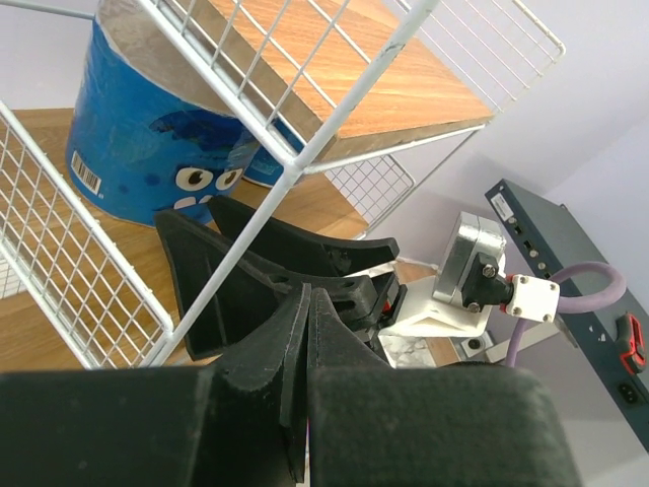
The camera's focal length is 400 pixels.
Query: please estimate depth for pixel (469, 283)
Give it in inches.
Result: About 7.1in.
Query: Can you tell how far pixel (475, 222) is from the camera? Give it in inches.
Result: Roughly 7.5in.
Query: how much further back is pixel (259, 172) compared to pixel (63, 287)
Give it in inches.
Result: Estimated 5.3in.
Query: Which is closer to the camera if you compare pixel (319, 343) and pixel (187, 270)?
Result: Pixel (319, 343), it seems.
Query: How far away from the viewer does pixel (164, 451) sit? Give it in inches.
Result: Close to 1.1in.
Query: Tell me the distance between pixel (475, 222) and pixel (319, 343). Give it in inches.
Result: Just about 5.1in.
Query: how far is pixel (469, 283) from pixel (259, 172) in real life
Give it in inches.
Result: Estimated: 8.5in.
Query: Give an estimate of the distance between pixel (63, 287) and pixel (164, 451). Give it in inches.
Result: Somewhere around 8.5in.
